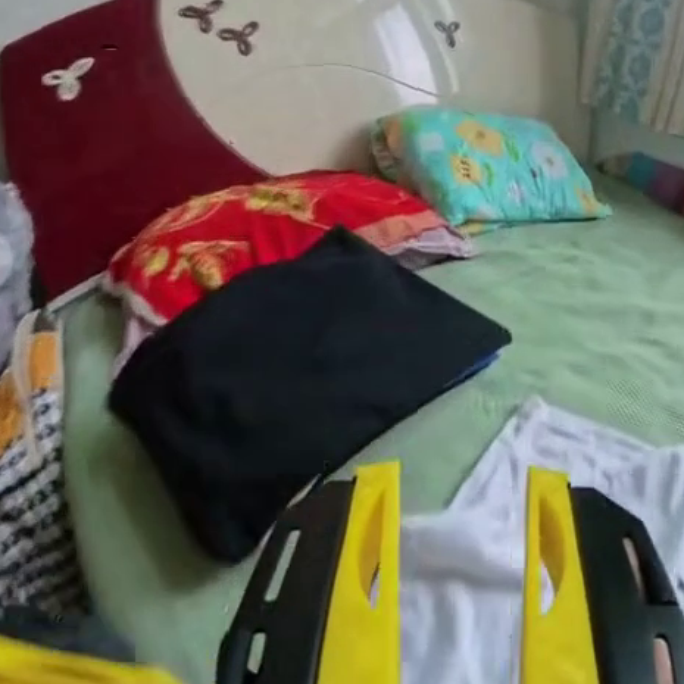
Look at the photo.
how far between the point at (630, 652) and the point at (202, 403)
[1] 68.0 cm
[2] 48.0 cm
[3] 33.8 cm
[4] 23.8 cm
[3]
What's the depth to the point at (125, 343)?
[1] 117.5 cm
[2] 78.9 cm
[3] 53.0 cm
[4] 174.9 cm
[3]
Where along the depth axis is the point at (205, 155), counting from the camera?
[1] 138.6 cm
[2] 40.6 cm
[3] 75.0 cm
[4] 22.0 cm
[3]
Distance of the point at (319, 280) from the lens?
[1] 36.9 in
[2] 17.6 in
[2]
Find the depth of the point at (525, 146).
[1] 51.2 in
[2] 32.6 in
[2]
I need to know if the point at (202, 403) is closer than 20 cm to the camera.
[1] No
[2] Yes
[1]
